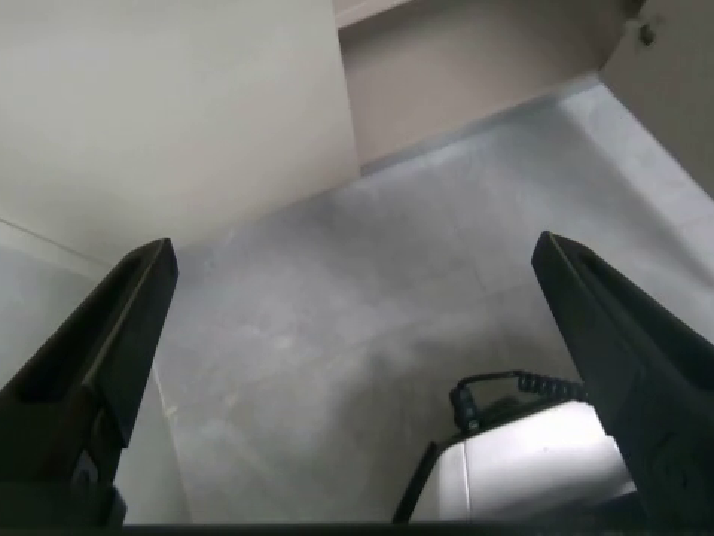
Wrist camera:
The distance between the lens and the spot at pixel (386,262) is 84.1 cm.
From the look of it, the spot at pixel (436,107) is 75.6 cm from the camera.
The image puts the spot at pixel (329,241) at a depth of 85.7 cm.
Seen from the camera, the spot at pixel (399,305) lies at a depth of 82.0 cm.
The nearer to the camera, of the spot at pixel (292,216) and the spot at pixel (390,465), is the spot at pixel (390,465).
Measured from the camera, the spot at pixel (513,233) is 84.0 cm away.
The distance separating the spot at pixel (513,233) and the spot at pixel (390,465) is roughly 43.3 cm.
